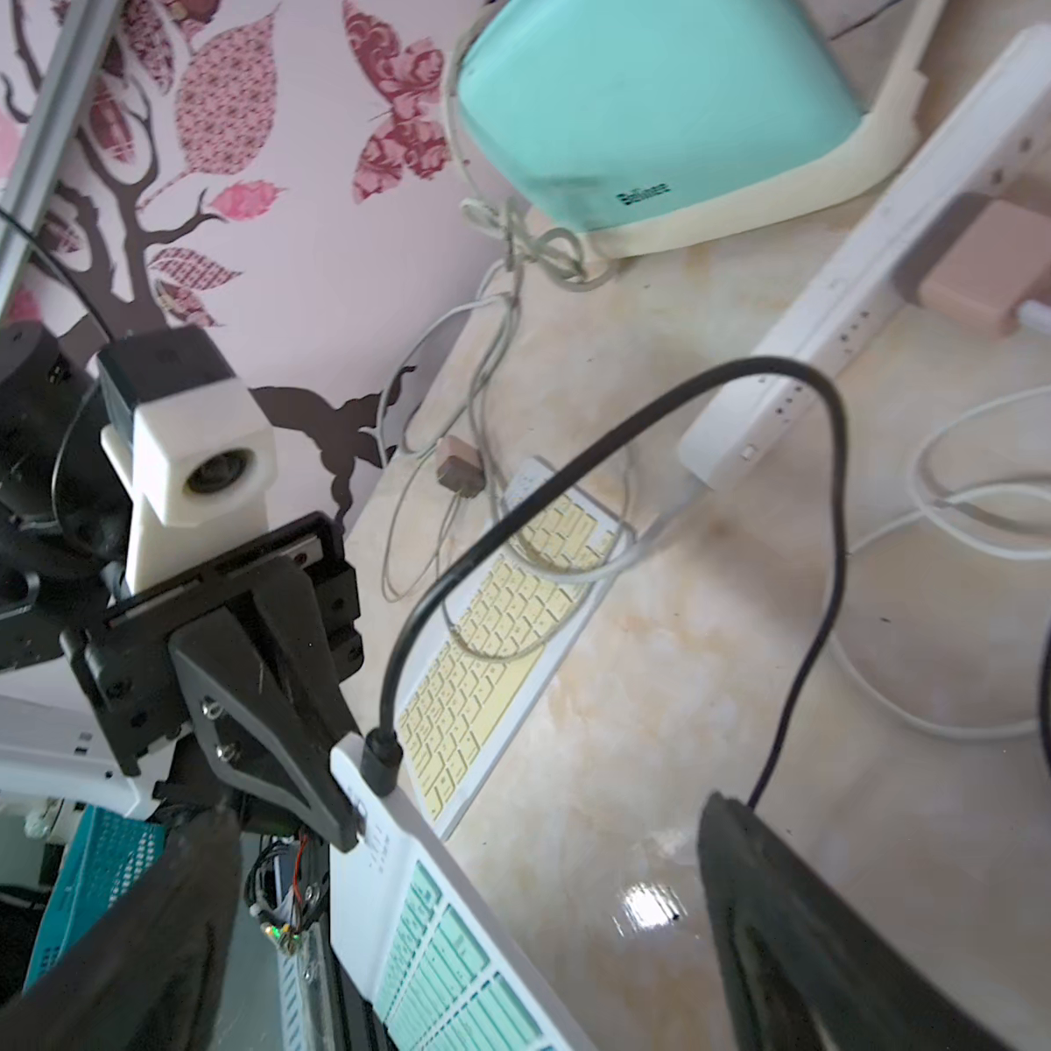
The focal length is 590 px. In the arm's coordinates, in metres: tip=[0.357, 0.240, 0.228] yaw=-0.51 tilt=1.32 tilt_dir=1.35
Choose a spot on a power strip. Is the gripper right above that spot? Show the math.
Power strip: pixel (1012, 115)
Going straight down, the gripper lands at: (942, 965)
Gap right in the image ≈ 0.169 m
Gap up in the image ≈ 0.259 m
Image right, in the arm's axes = (cos(yaw), sin(yaw)) = (cos(-0.51), sin(-0.51)) = (0.873, -0.488)
Image up, in the arm's axes = (-sin(yaw), cos(yaw)) = (0.488, 0.873)
Move = gap right × image right + gap up × image up = 0.169 × (0.873, -0.488) + 0.259 × (0.488, 0.873) = (0.274, 0.144) m
Goal = tip + move = (0.357, 0.240) + (0.274, 0.144) = (0.631, 0.384) m
Distance to move = √(0.274² + 0.144²) = 0.310 m
Lined up (within 0.02 m)? 0.310 ≥ 0.02, so no
